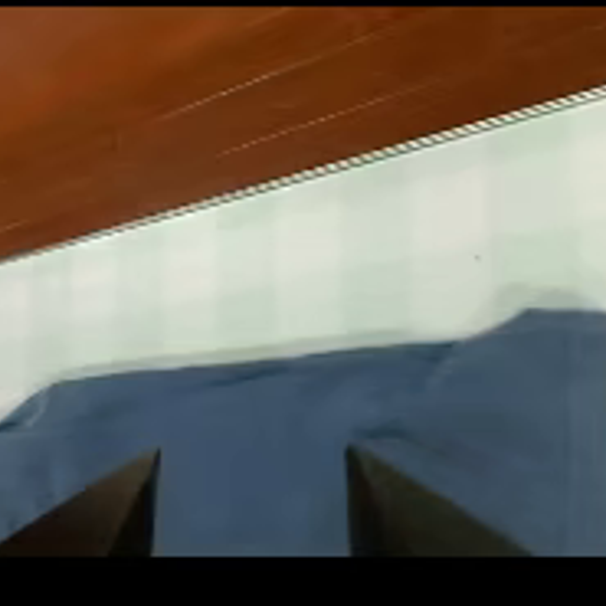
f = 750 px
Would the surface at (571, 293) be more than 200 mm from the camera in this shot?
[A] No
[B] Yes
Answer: [B] Yes
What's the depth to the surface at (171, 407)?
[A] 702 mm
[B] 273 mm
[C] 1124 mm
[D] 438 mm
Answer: [D] 438 mm
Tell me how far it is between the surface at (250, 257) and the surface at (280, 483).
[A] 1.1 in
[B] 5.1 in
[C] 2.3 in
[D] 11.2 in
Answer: [B] 5.1 in
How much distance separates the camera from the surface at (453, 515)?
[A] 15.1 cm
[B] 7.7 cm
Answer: [A] 15.1 cm
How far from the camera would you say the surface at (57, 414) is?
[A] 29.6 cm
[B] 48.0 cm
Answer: [B] 48.0 cm
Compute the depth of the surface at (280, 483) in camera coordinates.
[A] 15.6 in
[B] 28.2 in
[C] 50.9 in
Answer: [A] 15.6 in
